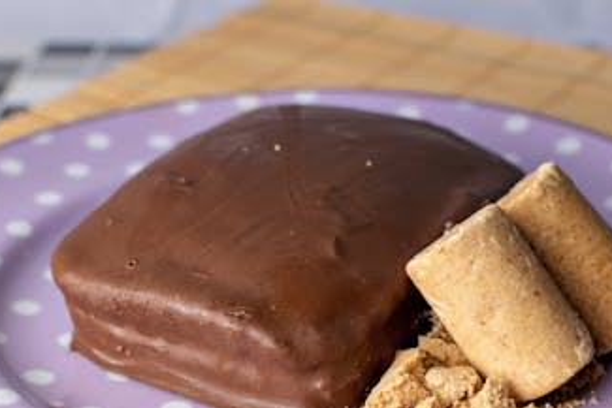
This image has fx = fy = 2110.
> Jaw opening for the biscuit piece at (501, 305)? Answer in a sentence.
Edge to edge, the biscuit piece at (501, 305) spans 0.8 in.
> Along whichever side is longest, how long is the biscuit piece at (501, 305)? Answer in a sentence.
Measured end to end, the biscuit piece at (501, 305) is approximately 1.3 in.
